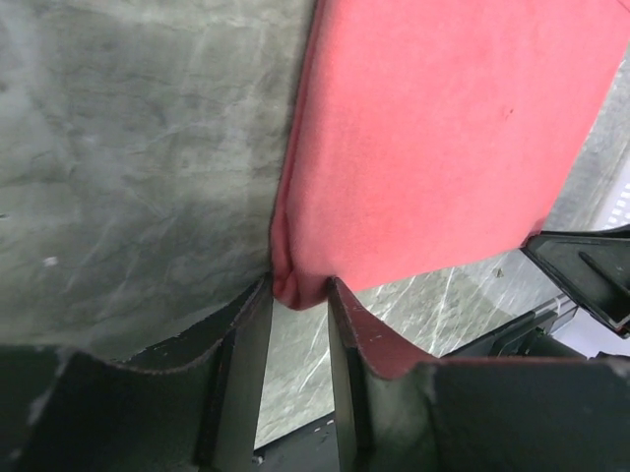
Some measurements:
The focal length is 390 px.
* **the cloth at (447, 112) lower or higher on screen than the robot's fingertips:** higher
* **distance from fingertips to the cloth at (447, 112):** 95 millimetres
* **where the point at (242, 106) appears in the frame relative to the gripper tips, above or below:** above
